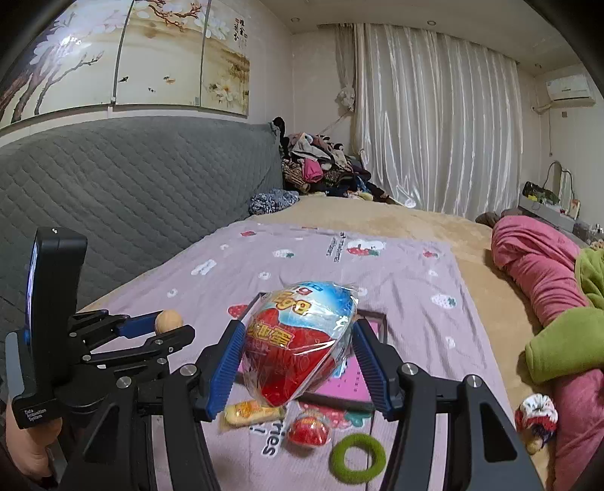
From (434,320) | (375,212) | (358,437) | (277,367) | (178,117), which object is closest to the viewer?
(277,367)

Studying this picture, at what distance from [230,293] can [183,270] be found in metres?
0.218

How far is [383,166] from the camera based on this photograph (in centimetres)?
221.8

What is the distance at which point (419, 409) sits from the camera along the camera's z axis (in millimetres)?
50

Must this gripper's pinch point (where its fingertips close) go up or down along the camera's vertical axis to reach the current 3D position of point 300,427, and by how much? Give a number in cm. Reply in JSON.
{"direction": "down", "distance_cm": 17.4}

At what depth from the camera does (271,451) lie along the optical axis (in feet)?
0.813

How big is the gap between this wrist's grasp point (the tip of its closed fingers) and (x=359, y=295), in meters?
0.477

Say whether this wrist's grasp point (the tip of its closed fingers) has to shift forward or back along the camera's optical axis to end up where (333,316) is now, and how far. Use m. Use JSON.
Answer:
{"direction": "back", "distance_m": 0.030}

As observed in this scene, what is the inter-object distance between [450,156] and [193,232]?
8.517 ft

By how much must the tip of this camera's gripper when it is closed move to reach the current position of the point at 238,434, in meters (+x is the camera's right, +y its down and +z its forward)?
(-0.093, 0.219, 0.142)

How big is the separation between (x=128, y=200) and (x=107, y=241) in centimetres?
16.5

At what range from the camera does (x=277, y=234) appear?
955 mm

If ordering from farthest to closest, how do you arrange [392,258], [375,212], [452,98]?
[452,98] > [375,212] > [392,258]

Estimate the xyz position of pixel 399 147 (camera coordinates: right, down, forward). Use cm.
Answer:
(106.3, -123.9, 208.0)

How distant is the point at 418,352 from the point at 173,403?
1.535 ft

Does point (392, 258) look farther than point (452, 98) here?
No

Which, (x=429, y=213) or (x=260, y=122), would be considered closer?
(x=429, y=213)

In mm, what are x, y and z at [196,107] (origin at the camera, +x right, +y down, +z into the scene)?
(-628, -948, 1070)

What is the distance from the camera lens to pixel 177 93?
88.4 centimetres

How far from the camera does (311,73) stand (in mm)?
2103

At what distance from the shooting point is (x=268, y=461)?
0.231 metres

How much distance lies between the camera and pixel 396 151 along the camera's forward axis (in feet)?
6.946

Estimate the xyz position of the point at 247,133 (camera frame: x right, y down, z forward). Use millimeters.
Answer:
(-353, -874, 1357)

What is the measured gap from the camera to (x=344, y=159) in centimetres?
198.7

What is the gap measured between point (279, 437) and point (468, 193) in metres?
2.894

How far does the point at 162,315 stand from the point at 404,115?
2.672 m

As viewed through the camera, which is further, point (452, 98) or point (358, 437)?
point (452, 98)
